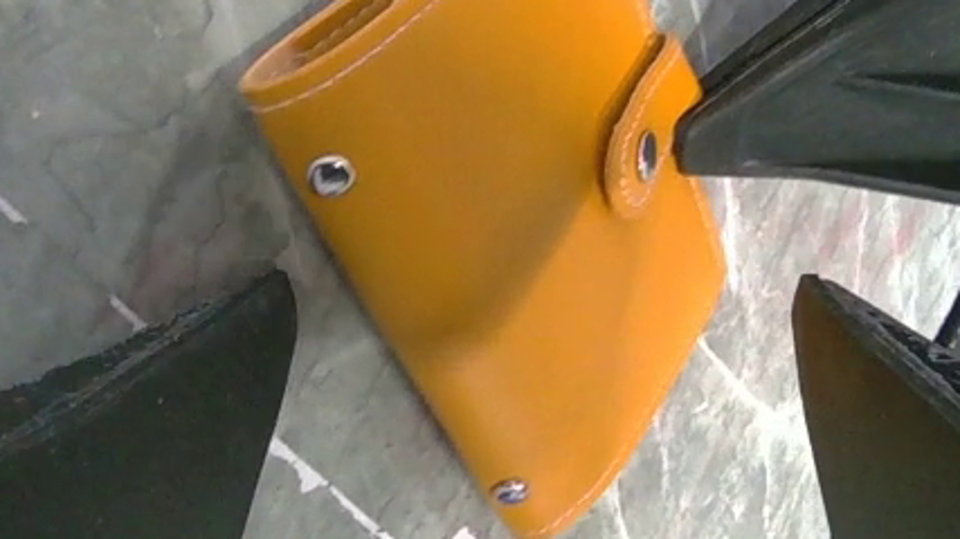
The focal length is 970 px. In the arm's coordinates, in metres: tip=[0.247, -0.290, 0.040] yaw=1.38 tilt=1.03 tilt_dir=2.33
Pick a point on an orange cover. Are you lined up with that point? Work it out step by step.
Orange cover: pixel (473, 102)
Where the gripper would land, going straight down: (474, 279)
Offset right in the image: about -0.002 m
Offset up in the image: about 0.029 m
Image right, in the arm's axes = (cos(yaw), sin(yaw)) = (cos(1.38), sin(1.38)) = (0.190, 0.982)
Image up, in the arm's axes = (-sin(yaw), cos(yaw)) = (-0.982, 0.190)
Move = offset right * image right + offset up * image up = -0.002 * (0.190, 0.982) + 0.029 * (-0.982, 0.190) = (-0.029, 0.004) m
Target = tip + move = (0.247, -0.290) + (-0.029, 0.004) = (0.218, -0.286) m
Distance to move = sqrt((-0.029)^2 + 0.004^2) = 0.029 m
Lined up (within 0.02 m)? 0.029 >= 0.02, so no
